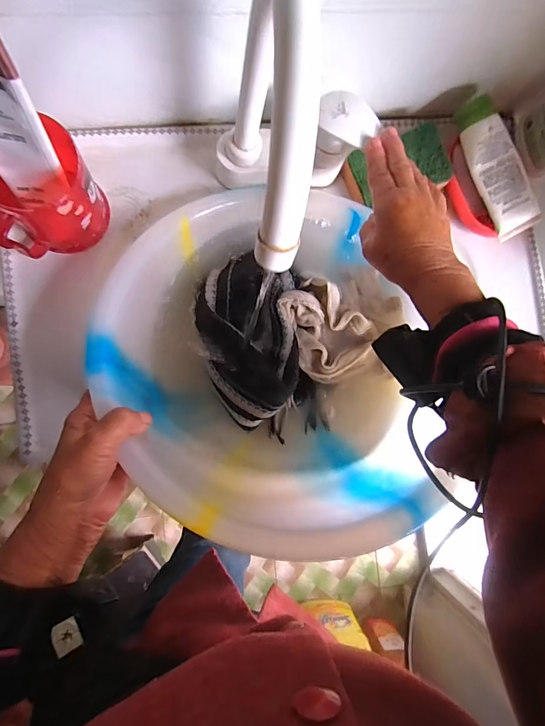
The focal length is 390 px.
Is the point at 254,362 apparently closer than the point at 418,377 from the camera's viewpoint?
No

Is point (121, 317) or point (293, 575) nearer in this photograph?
point (121, 317)

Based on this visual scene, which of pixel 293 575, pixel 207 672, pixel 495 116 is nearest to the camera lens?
pixel 207 672

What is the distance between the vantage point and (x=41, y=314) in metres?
0.40

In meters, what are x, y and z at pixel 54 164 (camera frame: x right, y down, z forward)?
(-0.179, -0.162, 0.323)

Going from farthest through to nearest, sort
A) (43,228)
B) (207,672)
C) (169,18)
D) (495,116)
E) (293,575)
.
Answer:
(293,575) → (495,116) → (43,228) → (169,18) → (207,672)

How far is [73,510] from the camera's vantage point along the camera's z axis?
0.890 feet

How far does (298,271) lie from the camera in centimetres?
43.6

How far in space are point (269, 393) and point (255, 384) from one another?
17 mm

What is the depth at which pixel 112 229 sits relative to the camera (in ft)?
1.36

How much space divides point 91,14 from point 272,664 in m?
0.45

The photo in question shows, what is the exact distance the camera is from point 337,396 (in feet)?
1.44

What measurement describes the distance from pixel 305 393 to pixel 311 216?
19.7 cm

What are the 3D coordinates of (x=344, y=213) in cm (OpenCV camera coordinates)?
(8.5, -17.7, 46.6)

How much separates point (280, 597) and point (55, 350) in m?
0.41

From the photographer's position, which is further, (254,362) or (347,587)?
(347,587)

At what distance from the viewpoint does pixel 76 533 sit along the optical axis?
27.7 centimetres

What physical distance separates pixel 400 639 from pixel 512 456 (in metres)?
1.10

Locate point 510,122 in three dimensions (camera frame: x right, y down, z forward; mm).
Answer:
(286, -289, 474)

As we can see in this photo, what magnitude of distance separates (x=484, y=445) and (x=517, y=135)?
41.3 centimetres

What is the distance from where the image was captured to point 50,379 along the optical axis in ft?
1.32

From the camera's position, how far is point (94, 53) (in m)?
0.34

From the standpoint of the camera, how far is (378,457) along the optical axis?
42.0 cm
